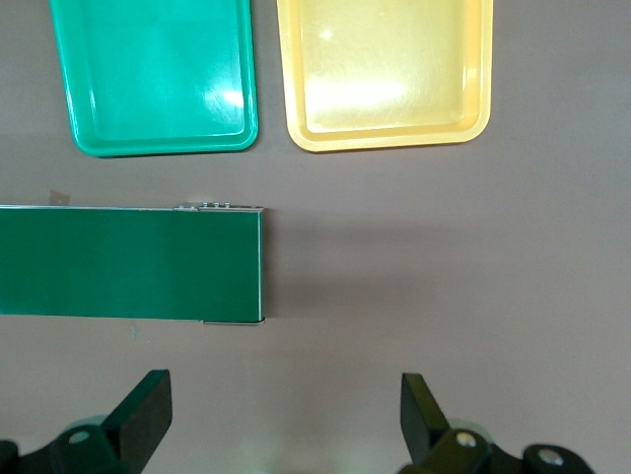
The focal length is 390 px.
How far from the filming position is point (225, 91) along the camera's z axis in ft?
1.753

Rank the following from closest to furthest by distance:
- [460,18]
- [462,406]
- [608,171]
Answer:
[460,18] < [608,171] < [462,406]

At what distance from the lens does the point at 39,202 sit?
0.572 m

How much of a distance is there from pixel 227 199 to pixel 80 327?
316 mm

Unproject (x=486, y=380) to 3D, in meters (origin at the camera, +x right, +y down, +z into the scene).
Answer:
(0.270, 0.226, 0.615)

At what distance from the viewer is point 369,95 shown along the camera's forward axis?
0.531m

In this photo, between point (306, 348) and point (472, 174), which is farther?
point (306, 348)

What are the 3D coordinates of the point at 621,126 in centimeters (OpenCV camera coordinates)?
(41.8, -15.1, 53.1)

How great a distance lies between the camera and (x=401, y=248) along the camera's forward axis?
22.62 inches

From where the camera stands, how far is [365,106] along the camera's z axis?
534 mm

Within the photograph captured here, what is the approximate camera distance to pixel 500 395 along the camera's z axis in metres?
0.620

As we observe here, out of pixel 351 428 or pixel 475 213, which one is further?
pixel 351 428

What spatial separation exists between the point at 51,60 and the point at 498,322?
0.741 meters

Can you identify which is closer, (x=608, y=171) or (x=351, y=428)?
(x=608, y=171)

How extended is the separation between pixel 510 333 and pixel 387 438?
0.862 feet

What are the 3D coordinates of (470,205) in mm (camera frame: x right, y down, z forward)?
(221, -45, 559)

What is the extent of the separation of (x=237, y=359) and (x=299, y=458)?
205mm

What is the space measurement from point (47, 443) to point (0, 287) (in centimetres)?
31.0

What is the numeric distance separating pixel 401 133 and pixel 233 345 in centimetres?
40.2

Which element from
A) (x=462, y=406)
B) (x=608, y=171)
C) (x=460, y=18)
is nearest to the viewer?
(x=460, y=18)

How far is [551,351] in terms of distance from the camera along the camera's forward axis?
0.603m

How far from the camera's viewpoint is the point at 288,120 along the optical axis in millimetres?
522

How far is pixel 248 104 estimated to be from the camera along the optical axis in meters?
0.526
